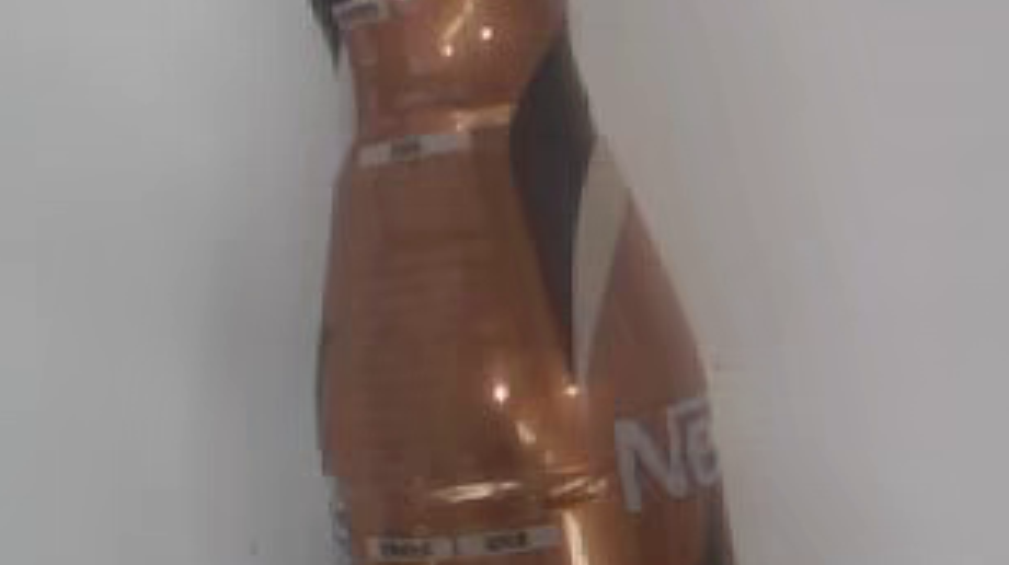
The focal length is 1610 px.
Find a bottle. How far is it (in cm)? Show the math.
Pixel: (511, 379)
Edges: (320, 362), (678, 307)
Size in pixels = √((678 - 320)² + (362 - 307)²) = 362 px
Real size ≈ 5.0 cm
Depth = focal length · real size / size in pixels = 1610 · 5.0 / 362 = 22.2 cm
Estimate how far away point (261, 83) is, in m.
0.256
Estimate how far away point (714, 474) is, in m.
0.226
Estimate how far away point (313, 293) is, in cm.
25.9
